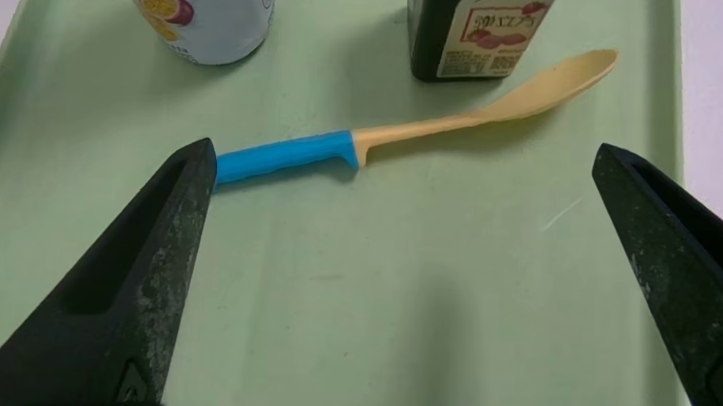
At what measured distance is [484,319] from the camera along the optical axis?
0.186m

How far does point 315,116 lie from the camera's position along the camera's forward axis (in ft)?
0.669

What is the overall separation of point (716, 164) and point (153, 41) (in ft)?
0.778

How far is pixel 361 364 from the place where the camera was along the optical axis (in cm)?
18.3

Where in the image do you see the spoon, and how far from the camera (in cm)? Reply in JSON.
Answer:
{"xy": [416, 128], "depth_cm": 19.1}

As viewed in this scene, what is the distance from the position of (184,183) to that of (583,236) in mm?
151

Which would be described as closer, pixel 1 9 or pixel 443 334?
pixel 443 334

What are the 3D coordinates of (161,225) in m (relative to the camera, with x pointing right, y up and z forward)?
(-0.035, -0.004, 0.091)

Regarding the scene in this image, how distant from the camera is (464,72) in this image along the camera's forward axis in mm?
194

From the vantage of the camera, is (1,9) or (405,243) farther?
(1,9)

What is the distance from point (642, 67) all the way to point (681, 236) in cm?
15.1

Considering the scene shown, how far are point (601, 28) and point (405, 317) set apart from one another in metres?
0.148

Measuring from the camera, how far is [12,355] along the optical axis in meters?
0.069

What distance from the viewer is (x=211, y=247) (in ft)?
0.632

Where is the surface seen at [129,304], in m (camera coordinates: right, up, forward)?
(-0.034, -0.015, 0.076)

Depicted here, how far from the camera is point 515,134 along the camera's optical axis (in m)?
0.202

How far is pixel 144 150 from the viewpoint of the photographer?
7.90 inches
